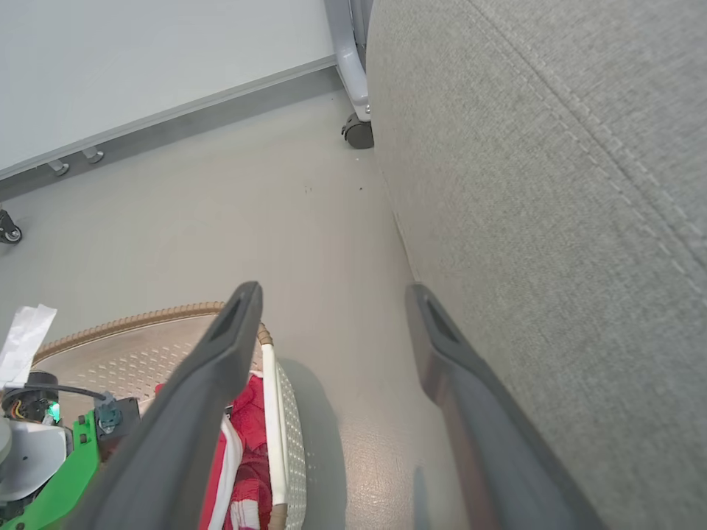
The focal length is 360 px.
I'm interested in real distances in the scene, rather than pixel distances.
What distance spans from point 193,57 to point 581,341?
0.725m

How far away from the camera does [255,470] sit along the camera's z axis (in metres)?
0.322

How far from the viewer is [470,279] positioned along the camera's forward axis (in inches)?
7.57

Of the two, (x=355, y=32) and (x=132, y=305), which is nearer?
(x=132, y=305)

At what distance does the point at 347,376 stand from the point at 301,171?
1.206 ft

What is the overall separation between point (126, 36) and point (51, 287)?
45.3 centimetres

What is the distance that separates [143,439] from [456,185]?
0.177 meters

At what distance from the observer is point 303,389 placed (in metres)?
0.425

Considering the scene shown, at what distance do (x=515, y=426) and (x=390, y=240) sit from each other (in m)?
0.457

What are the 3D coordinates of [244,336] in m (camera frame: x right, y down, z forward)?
(-0.027, 0.018, 0.088)

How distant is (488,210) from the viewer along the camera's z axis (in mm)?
171

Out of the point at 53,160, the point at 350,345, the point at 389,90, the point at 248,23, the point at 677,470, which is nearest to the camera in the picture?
the point at 677,470

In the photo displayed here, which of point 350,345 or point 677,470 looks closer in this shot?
point 677,470

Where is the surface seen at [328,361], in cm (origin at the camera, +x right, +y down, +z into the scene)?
(-3.1, 11.7, 43.9)

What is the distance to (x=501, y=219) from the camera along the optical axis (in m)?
0.164

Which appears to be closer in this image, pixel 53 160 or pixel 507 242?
pixel 507 242

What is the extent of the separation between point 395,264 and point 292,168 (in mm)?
275

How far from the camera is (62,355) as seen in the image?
0.335 m

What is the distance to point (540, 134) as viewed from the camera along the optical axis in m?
0.150

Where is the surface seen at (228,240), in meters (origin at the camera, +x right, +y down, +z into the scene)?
(-0.202, -0.040, 0.570)

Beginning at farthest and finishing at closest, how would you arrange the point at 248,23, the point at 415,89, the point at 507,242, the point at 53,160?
the point at 53,160 → the point at 248,23 → the point at 415,89 → the point at 507,242

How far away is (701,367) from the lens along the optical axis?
10.1 cm

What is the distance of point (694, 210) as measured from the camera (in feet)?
0.356
